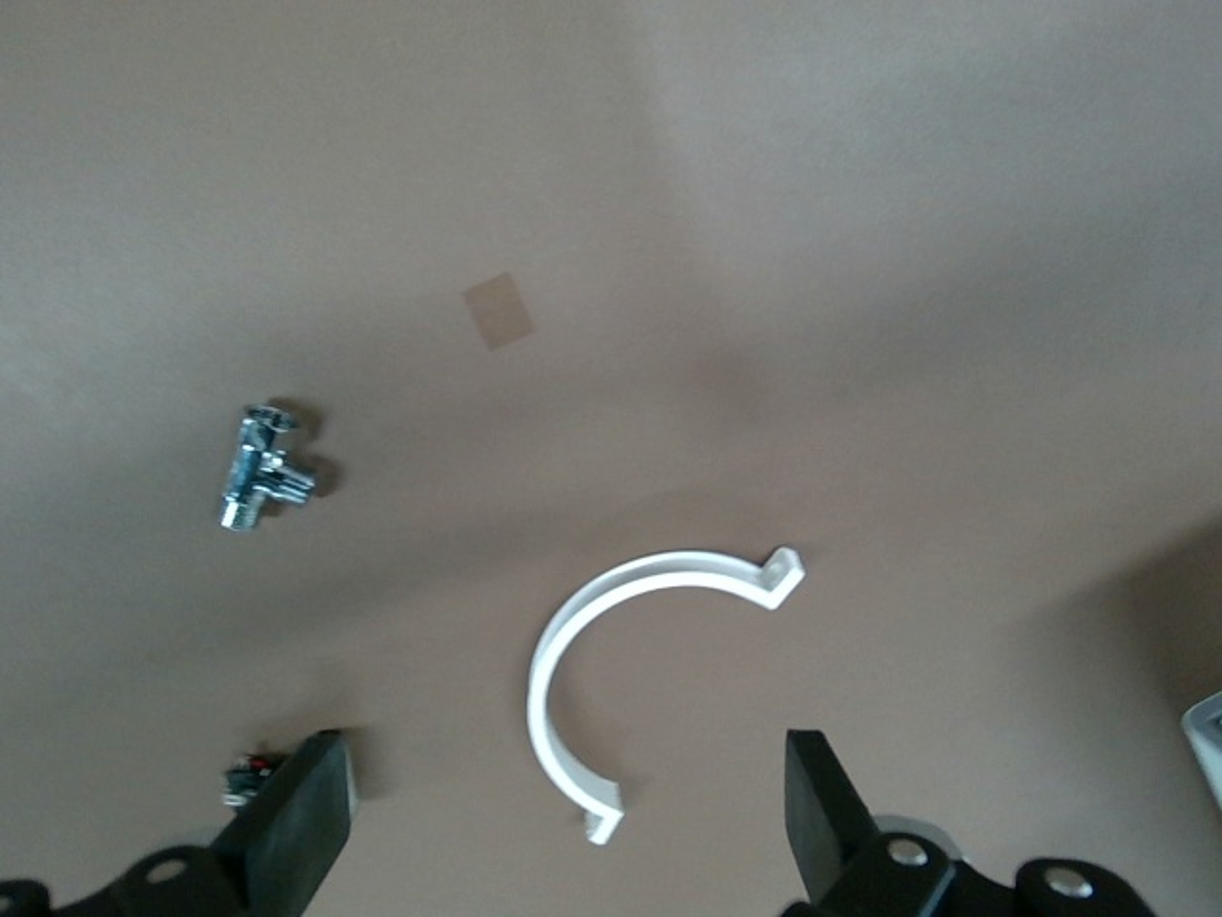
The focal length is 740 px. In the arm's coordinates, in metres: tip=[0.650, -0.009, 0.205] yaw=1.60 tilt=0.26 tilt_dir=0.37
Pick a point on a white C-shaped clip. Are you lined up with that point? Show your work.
White C-shaped clip: pixel (568, 623)
Where the gripper would land: (554, 452)
Error right in the image ~ 0.001 m
Error up in the image ~ -0.086 m
Image right, in the arm's axes = (cos(yaw), sin(yaw)) = (cos(1.60), sin(1.60)) = (-0.029, 1.000)
Image up, in the arm's axes = (-sin(yaw), cos(yaw)) = (-1.000, -0.029)
Move = error right * image right + error up * image up = 0.001 * (-0.029, 1.000) + (-0.086) * (-1.000, -0.029) = (0.086, 0.003) m
Goal = tip + move = (0.650, -0.009) + (0.086, 0.003) = (0.736, -0.006) m
Length of the move = sqrt(0.086**2 + 0.003**2) = 0.086 m
Lined up (within 0.02 m)? 0.086 >= 0.02, so no
